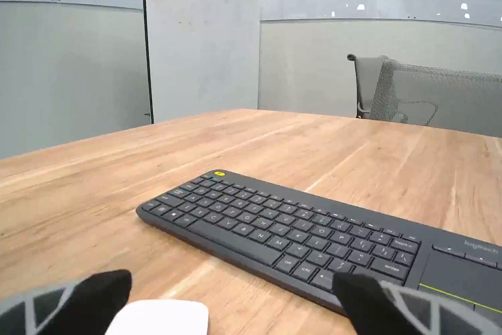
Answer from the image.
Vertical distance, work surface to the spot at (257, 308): 0.0cm.
